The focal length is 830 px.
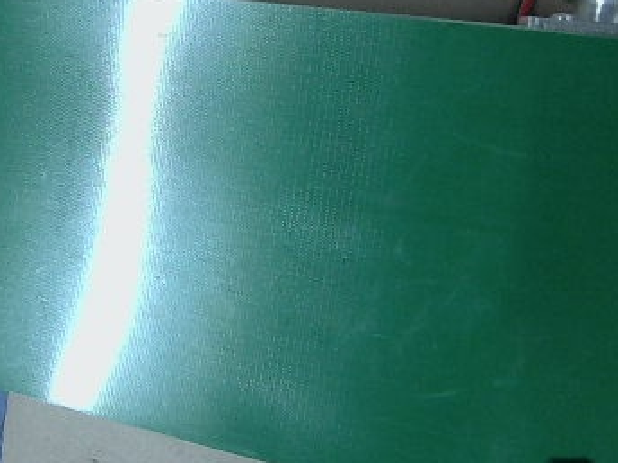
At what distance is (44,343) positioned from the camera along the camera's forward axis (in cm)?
29.6

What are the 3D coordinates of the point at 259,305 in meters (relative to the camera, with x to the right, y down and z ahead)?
(-0.016, 0.025, 0.277)

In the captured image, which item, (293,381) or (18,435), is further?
(18,435)

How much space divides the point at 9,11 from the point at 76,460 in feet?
0.68

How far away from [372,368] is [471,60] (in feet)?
0.33

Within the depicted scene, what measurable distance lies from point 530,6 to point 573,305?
115 millimetres

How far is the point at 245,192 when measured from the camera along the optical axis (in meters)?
0.27

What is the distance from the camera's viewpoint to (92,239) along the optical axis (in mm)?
288

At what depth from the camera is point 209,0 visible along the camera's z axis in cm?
26.9

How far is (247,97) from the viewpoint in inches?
10.63

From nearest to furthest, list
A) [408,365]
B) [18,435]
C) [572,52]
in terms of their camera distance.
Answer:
[572,52]
[408,365]
[18,435]

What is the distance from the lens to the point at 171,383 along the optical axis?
0.937 ft

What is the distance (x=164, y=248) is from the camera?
0.925 feet

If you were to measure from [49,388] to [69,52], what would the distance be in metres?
0.12

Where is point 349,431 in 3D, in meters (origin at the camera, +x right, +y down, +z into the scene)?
(0.013, 0.064, 0.274)

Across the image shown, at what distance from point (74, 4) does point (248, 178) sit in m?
0.09

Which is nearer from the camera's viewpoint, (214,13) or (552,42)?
(552,42)

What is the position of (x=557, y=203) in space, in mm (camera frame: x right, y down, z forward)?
(73, -9, 252)

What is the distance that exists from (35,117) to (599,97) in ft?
0.61

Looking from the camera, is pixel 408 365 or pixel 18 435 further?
pixel 18 435

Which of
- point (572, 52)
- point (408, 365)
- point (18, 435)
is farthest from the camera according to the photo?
point (18, 435)

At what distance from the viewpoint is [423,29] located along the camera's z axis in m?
0.25

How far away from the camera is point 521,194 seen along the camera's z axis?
254mm
